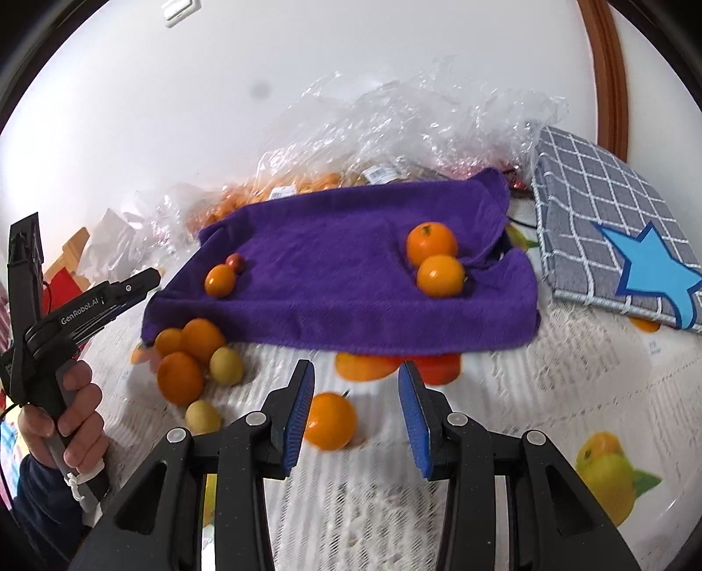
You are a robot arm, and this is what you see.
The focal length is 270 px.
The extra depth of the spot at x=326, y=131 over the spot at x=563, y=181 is 16 centimetres.
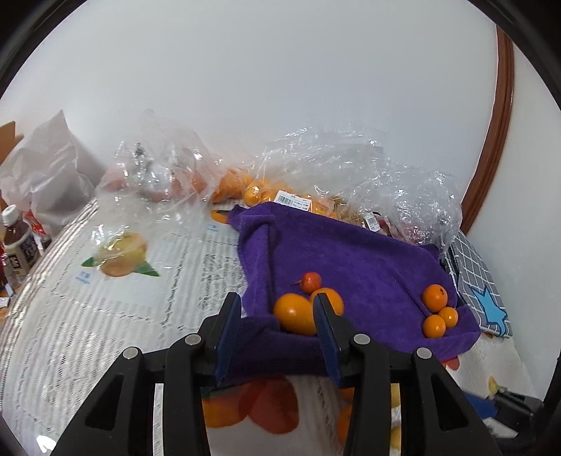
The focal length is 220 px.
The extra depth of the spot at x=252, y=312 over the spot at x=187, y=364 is 9 centimetres.
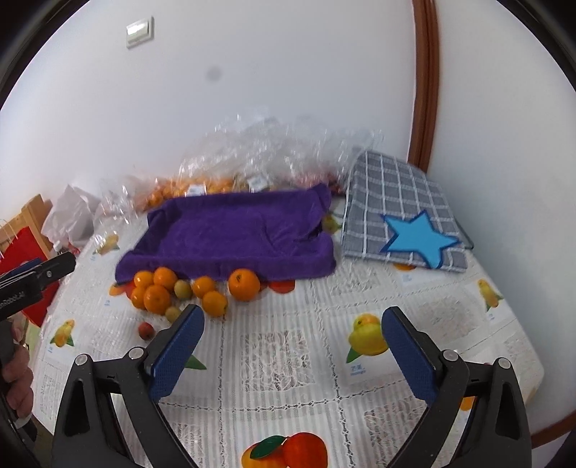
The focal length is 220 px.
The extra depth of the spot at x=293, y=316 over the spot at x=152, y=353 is 21 centimetres.
